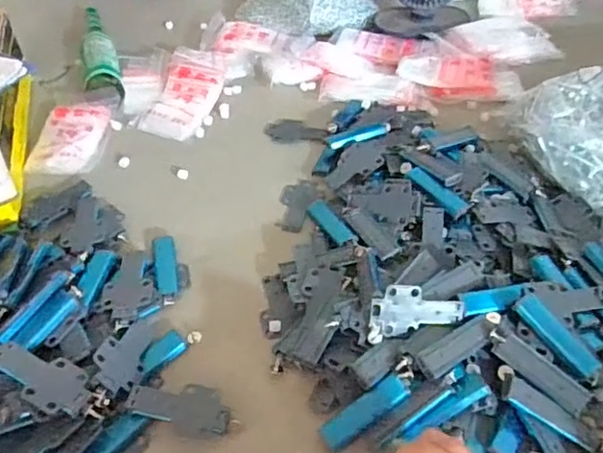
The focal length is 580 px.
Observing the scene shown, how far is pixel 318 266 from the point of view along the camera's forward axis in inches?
21.36

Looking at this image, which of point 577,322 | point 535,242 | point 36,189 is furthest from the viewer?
point 36,189

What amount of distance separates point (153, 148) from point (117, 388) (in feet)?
1.10

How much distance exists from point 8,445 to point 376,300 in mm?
293

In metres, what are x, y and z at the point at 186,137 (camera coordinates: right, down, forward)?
(-0.141, -0.109, 0.717)

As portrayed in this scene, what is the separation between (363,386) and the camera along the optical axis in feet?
1.49

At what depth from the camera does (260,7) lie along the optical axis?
875 mm

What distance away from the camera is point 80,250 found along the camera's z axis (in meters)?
0.57

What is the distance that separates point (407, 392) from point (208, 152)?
38.8 cm

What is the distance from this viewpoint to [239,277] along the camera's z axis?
571mm

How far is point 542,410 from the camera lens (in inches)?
17.47

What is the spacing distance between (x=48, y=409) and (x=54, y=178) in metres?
0.32

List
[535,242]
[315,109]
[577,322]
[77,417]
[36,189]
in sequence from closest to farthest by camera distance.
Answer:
[77,417] → [577,322] → [535,242] → [36,189] → [315,109]

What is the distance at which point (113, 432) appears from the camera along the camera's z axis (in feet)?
1.46

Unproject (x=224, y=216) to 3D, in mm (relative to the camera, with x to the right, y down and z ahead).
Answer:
(-84, -11, 636)

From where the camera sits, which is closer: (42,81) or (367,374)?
(367,374)

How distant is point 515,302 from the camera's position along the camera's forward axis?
484 millimetres

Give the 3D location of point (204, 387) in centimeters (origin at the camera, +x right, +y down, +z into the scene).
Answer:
(-7.9, 13.1, 47.5)

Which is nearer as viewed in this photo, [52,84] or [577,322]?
[577,322]

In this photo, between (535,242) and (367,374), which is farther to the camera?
(535,242)

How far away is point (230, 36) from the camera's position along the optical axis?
85.8 cm

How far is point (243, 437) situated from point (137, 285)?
0.561 feet

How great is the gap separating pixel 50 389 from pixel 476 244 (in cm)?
39.4
